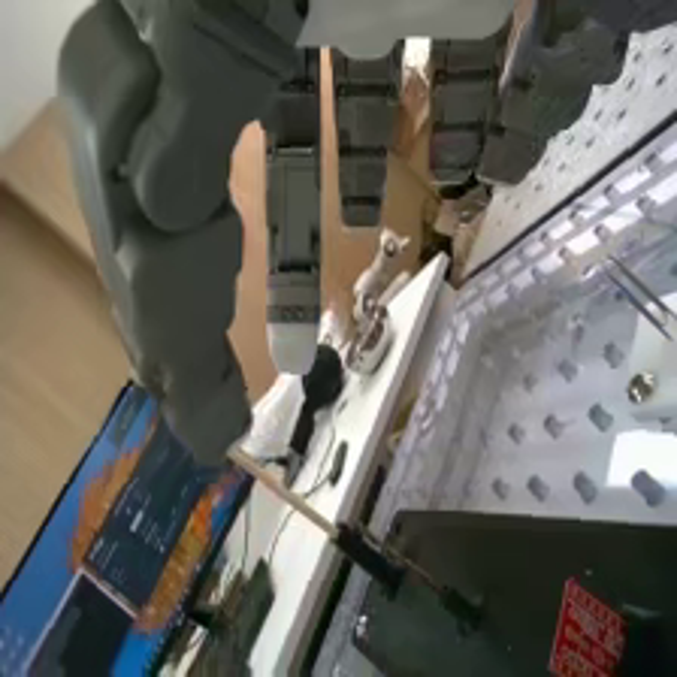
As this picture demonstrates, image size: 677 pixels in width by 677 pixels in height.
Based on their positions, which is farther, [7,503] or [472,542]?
[7,503]

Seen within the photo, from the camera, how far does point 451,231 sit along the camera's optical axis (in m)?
2.699

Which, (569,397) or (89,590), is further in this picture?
(89,590)

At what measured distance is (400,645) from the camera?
0.204 m

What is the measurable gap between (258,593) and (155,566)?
27.7cm

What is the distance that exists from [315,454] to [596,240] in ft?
2.390

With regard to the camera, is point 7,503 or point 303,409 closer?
point 303,409

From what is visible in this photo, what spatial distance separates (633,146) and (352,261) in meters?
2.754

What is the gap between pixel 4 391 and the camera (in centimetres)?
233.5

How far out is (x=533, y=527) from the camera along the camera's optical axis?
0.536 feet

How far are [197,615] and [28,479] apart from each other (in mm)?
1968

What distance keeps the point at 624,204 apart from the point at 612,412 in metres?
0.107

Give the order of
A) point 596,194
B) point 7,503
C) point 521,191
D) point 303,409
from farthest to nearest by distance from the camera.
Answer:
point 7,503 > point 303,409 > point 521,191 > point 596,194

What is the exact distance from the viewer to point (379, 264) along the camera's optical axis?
2.782 meters

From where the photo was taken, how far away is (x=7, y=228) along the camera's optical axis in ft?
8.290

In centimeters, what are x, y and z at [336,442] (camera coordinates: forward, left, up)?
(79.1, 1.2, -15.2)

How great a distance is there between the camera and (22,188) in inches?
93.63

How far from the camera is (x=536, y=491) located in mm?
185

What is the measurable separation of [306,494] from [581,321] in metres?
0.650

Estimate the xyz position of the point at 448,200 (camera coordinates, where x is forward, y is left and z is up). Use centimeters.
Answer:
(267.8, -68.4, 66.4)

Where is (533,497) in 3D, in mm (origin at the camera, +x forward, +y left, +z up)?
(185, -86, -54)

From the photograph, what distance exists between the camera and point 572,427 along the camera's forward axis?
0.604 feet

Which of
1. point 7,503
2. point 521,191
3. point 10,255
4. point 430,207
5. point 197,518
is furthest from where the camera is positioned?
point 430,207
